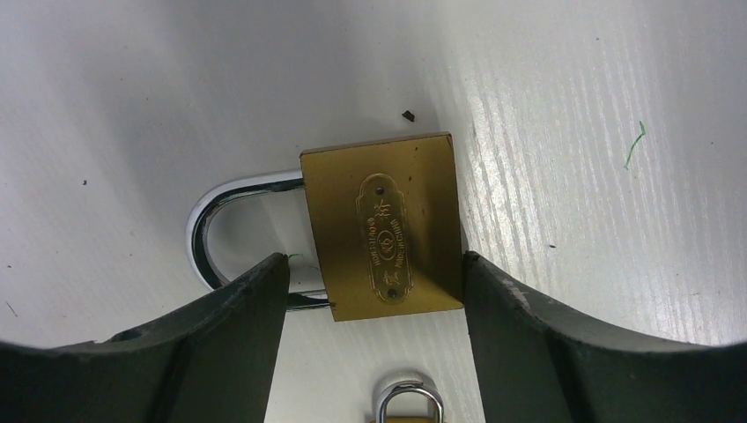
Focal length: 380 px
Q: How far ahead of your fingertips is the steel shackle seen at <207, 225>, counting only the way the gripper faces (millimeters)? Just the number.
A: 10
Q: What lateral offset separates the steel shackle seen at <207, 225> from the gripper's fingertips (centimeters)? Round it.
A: left by 6
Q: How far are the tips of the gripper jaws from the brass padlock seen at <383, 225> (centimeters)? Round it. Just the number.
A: 3
